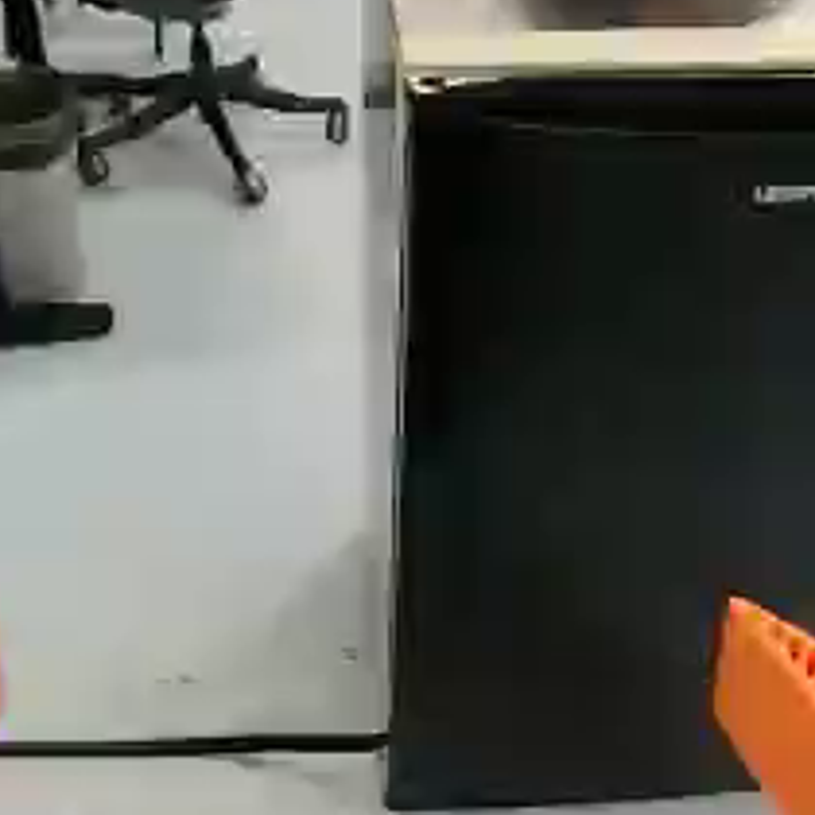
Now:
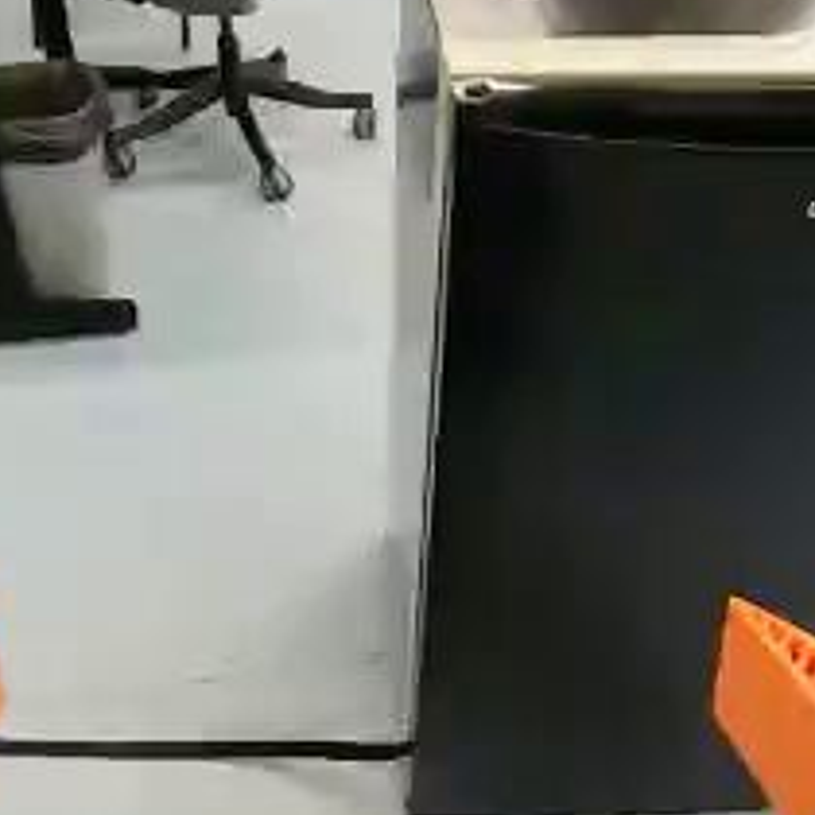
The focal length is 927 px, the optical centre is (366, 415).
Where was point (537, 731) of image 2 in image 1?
[512, 717]
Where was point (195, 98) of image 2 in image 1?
[168, 104]
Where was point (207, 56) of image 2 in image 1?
[180, 62]
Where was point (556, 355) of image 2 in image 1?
[518, 341]
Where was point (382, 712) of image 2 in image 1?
[358, 706]
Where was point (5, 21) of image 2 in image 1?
out of view
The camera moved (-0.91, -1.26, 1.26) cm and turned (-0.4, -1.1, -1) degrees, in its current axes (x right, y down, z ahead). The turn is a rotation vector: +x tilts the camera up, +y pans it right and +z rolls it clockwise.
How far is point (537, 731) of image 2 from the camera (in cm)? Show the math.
In image 1: (512, 717)
Lens distortion: small
With the camera's turn undone = (512, 717) rotated by (0.4, 1.1, 1) degrees = (525, 713)
Parallax in y = 713 - 731 = -18 px
Pixels from centre = 713 - 415 = 298 px
Depth = (focal length * move down - pixels from centre * move ahead) / parallax = (927 * (-1.26) - 298 * 1.26) / (-18) = (-1168.02 - 375.48) / (-18) = -1543.5 / (-18) = 85.8 cm
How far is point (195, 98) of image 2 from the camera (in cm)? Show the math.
In image 1: (168, 104)
Lens distortion: small
With the camera's turn undone = (168, 104) rotated by (0.4, 1.1, 1) degrees = (192, 95)
Parallax in x = 192 - 195 = -3 px, too small to triangulate
Depth by eye ~ 211.1 cm
